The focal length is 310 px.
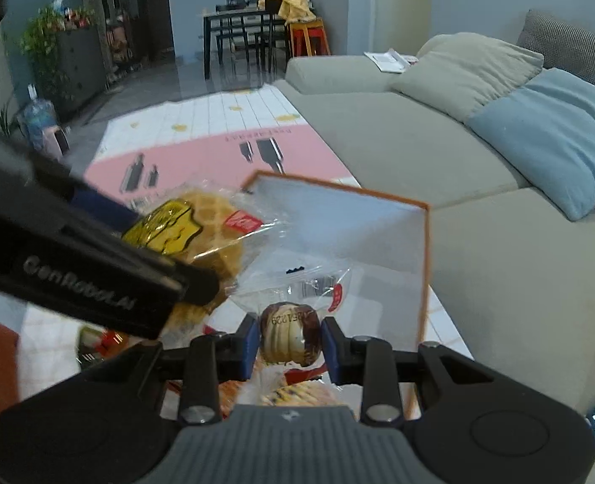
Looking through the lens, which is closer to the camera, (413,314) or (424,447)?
(424,447)

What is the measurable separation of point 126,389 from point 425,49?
62.01 inches

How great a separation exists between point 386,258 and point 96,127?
2.589 metres

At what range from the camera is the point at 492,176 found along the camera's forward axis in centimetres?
59.2

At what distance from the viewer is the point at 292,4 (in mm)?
2349

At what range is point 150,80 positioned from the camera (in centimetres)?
322.8

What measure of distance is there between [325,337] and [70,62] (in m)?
3.422

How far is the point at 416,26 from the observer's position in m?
2.153

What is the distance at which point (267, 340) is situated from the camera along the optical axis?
125mm

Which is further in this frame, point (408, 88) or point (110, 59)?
point (110, 59)

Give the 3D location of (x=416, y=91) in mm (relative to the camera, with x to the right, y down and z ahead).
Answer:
(403, -513, 927)

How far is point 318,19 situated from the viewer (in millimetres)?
2336

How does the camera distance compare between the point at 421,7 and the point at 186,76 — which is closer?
the point at 421,7

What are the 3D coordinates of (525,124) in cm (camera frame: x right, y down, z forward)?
(55.8, -29.0, 57.9)

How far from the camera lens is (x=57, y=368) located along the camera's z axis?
11.25 inches

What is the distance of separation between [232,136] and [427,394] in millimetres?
753

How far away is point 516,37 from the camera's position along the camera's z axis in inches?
32.50
